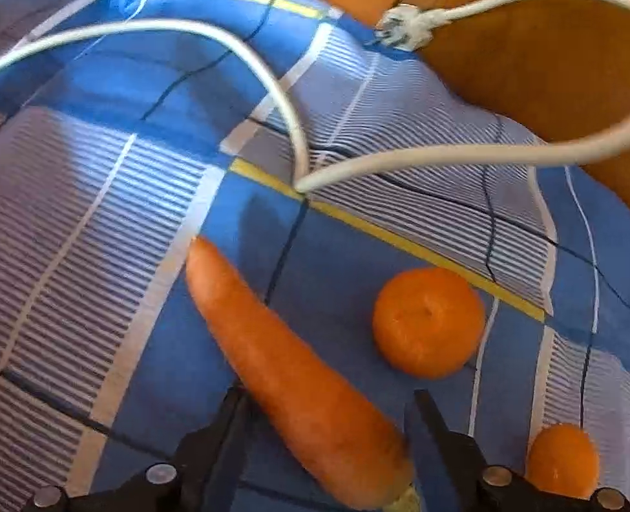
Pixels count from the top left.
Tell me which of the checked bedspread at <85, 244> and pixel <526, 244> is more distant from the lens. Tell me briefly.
Pixel <526, 244> is further away.

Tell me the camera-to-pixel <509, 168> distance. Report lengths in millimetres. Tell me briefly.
Close to 223 mm.

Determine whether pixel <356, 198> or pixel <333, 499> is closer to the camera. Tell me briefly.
Pixel <333, 499> is in front.

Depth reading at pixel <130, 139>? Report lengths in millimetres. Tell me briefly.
It's 148 mm away.

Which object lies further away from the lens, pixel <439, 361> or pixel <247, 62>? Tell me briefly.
Pixel <247, 62> is further away.

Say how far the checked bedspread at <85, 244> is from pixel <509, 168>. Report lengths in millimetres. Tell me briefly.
Approximately 230 mm.

